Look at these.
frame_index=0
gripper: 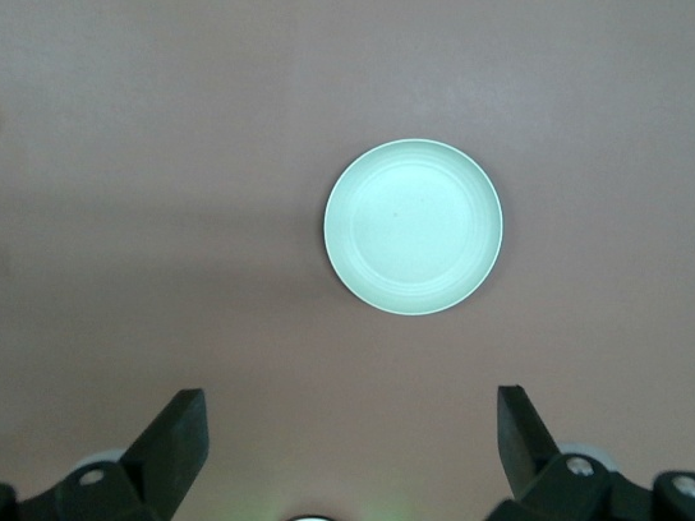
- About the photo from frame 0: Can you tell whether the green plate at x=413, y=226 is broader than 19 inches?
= Nope
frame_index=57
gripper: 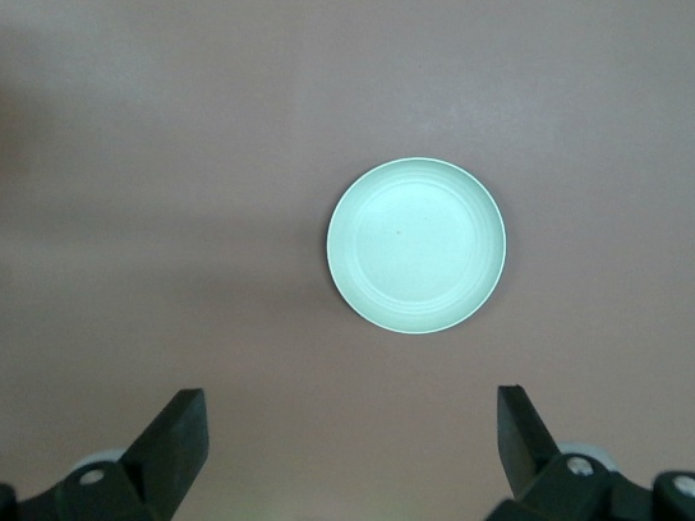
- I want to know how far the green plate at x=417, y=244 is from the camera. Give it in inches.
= 25.1
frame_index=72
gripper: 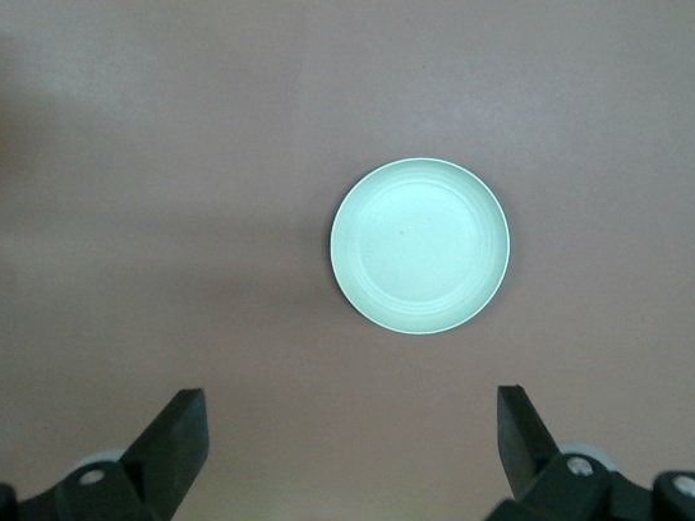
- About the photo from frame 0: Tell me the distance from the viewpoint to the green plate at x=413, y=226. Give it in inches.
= 25.1
